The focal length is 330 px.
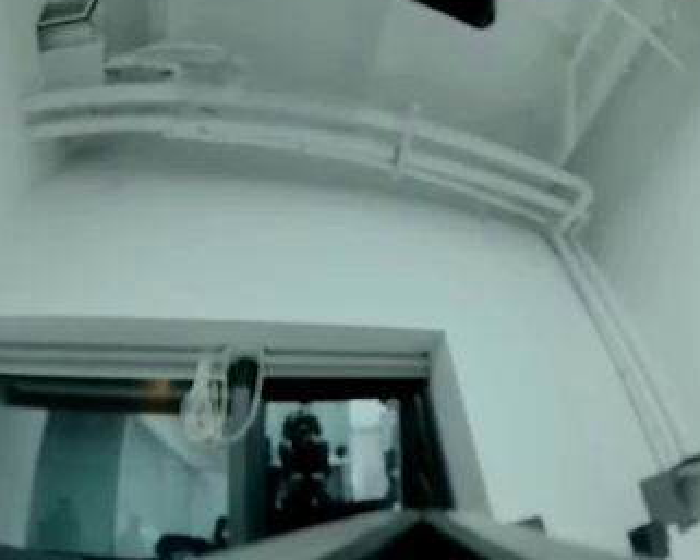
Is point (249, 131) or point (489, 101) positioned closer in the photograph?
point (249, 131)

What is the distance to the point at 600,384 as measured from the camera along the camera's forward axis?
127.5 cm

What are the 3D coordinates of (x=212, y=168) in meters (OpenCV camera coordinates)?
(-0.771, -0.633, 1.856)

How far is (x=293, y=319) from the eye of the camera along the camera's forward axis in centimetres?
120.7

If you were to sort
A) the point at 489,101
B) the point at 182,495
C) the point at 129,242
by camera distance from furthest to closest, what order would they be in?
the point at 489,101 → the point at 129,242 → the point at 182,495

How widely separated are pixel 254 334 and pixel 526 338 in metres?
1.190

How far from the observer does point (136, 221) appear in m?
1.453

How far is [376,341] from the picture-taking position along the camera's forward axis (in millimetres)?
1308

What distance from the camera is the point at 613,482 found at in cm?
90.7

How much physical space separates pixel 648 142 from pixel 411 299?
6.394ft

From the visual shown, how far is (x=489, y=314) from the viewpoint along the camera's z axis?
1.426 metres

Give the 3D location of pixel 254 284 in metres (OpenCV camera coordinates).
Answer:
(-0.371, 0.011, 1.295)

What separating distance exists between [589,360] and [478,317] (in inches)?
27.11

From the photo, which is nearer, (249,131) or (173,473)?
(173,473)

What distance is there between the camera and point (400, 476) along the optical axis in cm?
138.3

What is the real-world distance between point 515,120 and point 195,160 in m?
2.222

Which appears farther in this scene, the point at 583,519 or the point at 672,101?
the point at 672,101

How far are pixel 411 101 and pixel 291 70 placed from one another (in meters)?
0.817

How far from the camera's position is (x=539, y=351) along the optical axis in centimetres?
133.0

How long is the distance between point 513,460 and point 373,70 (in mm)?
2374

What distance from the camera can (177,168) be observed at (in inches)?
70.96

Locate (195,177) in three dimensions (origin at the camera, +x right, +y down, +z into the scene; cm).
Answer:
(-82.9, -56.1, 176.3)

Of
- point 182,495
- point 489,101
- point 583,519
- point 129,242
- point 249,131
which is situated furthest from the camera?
point 489,101
